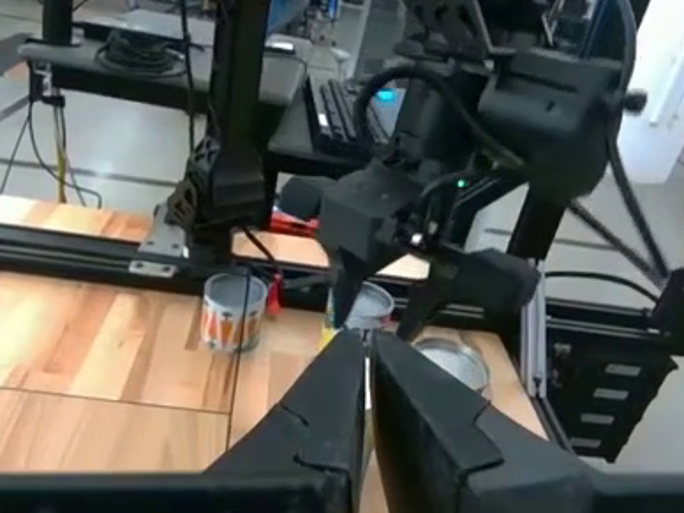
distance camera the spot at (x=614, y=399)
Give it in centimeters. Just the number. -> 76.5
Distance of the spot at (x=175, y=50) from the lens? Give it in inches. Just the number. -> 39.1
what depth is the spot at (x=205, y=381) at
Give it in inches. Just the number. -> 21.2
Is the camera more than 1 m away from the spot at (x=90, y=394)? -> No.
